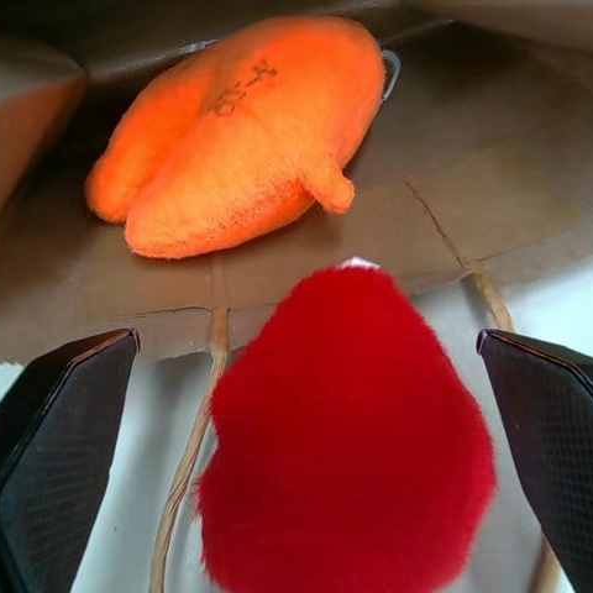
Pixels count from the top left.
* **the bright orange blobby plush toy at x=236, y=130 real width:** 108 millimetres.
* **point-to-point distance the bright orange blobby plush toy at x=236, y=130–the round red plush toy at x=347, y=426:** 95 millimetres.
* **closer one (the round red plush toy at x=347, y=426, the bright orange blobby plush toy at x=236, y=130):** The round red plush toy.
